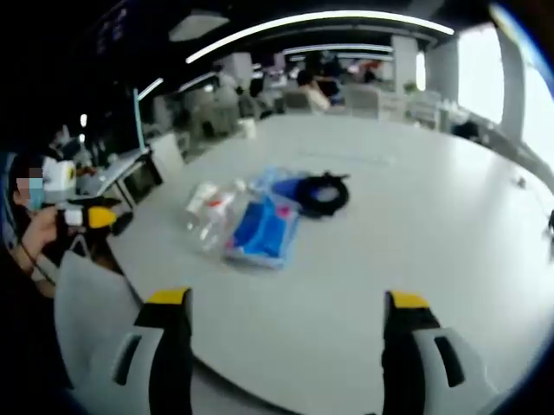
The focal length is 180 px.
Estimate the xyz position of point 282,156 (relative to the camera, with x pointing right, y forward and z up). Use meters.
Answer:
(-0.007, 0.569, 0.172)

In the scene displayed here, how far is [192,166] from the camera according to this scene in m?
0.645

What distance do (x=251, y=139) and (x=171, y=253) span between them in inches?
24.06

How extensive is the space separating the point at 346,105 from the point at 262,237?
222.6 centimetres

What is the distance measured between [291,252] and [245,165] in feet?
1.206

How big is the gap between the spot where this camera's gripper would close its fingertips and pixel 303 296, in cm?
11.5

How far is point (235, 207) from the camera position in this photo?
39.3 cm

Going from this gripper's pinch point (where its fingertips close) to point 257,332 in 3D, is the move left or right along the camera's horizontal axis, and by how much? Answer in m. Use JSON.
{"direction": "left", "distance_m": 0.046}

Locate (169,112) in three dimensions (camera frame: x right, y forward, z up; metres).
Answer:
(-3.109, 3.714, 2.620)

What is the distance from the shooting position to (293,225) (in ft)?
1.042

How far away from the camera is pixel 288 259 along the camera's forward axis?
274 millimetres

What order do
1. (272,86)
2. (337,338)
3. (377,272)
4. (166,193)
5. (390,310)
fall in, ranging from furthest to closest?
(272,86)
(166,193)
(377,272)
(337,338)
(390,310)

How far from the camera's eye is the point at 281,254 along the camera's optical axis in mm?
268

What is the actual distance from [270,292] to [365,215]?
21.7 cm

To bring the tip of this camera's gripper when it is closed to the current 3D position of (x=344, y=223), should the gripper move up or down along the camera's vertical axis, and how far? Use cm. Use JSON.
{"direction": "up", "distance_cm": 3.2}

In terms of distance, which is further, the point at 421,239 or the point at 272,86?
the point at 272,86

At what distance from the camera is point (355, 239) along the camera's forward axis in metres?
0.284

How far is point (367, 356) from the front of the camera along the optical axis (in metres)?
0.146

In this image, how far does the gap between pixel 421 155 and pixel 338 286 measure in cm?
56.0

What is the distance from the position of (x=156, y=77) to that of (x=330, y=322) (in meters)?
5.707

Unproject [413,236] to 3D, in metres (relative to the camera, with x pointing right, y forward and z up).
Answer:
(0.224, 0.263, -0.046)

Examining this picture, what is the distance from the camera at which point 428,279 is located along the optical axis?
0.198m

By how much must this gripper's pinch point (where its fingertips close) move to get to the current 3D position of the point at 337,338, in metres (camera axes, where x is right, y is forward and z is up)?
(0.051, 0.046, -0.097)

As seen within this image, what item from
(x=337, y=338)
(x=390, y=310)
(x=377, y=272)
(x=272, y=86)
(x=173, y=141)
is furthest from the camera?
(x=272, y=86)

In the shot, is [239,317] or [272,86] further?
[272,86]

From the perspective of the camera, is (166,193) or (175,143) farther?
(175,143)

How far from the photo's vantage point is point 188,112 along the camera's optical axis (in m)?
3.999
